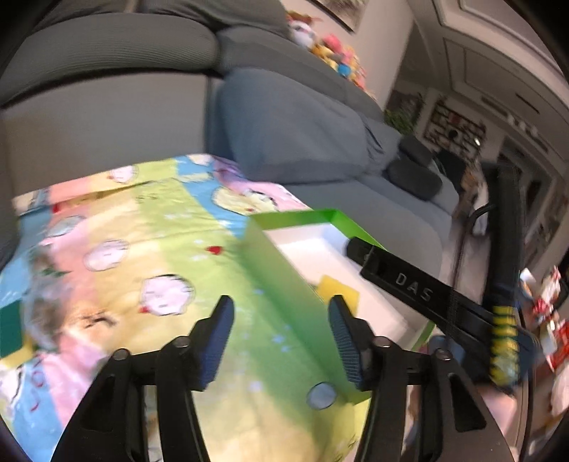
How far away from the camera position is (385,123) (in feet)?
5.32

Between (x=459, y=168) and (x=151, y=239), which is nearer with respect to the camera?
(x=151, y=239)

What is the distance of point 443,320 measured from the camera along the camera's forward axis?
7.9cm

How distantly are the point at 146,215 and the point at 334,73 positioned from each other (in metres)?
1.02

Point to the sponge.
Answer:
(346, 292)

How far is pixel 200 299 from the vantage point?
261 millimetres

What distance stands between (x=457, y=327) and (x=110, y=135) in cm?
66.9

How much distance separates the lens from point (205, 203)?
446 mm

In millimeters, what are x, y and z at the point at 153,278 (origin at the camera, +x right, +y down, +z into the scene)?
(-178, 49, 264)

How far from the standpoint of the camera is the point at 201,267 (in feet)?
0.99

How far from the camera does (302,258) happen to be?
372 mm

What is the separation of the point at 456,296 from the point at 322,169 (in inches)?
27.14

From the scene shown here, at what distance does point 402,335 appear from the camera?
0.979ft

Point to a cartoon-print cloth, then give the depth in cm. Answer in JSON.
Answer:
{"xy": [142, 248], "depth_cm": 30.0}

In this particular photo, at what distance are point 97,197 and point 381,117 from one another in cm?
176.5

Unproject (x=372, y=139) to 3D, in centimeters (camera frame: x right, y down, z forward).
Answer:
(47.8, -54.9, 100.1)

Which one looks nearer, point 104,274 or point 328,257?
point 104,274

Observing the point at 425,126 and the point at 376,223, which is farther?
the point at 425,126

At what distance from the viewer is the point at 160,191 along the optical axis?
44.9cm
